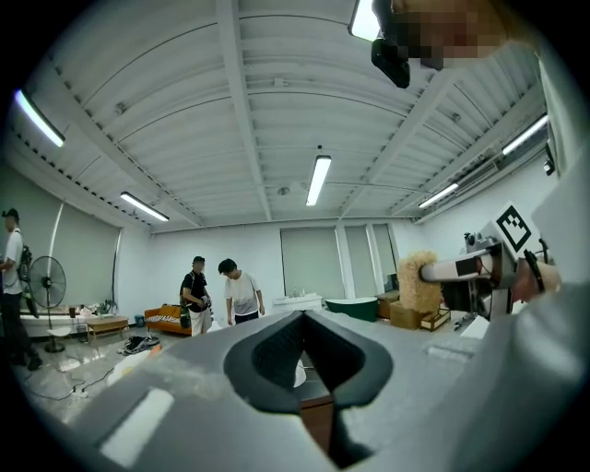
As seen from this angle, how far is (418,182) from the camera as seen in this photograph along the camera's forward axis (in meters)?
2.36

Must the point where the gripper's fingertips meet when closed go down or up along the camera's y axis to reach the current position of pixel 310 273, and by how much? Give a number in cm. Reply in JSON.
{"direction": "down", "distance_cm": 79.3}

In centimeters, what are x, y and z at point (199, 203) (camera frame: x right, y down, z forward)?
(-208.3, -77.9, 255.2)

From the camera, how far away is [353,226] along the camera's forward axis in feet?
12.56

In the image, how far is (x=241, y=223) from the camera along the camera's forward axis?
3.29 m

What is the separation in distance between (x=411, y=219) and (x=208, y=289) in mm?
6381

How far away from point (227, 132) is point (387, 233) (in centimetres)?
452.4

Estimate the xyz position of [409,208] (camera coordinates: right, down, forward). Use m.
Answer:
(3.420, -0.948, 3.516)

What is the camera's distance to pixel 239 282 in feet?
5.86

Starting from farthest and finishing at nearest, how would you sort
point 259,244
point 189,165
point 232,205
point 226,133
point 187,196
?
1. point 259,244
2. point 232,205
3. point 187,196
4. point 189,165
5. point 226,133

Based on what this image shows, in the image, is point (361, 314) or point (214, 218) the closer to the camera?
point (361, 314)

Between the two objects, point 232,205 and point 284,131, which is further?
point 232,205

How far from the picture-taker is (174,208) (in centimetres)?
222.6

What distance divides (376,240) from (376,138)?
2931 mm

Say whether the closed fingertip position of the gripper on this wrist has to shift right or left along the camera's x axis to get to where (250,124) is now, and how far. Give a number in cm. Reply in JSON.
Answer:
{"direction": "left", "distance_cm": 48.7}

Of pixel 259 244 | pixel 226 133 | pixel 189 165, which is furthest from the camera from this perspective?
pixel 259 244

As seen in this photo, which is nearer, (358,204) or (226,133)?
(226,133)

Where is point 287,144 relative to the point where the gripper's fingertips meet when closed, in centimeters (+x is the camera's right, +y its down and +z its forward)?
(-14.1, -127.8, 146.0)

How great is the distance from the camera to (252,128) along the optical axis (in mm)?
1231

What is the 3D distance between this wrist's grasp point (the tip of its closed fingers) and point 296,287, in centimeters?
338.8

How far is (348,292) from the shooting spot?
3.27 metres

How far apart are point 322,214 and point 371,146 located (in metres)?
2.04

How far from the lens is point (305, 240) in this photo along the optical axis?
143.17 inches

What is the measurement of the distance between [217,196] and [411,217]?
210.54 inches

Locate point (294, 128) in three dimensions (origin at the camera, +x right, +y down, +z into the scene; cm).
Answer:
(-3.5, -129.1, 135.8)

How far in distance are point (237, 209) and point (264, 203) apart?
2.911ft

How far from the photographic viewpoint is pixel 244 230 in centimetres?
347.1
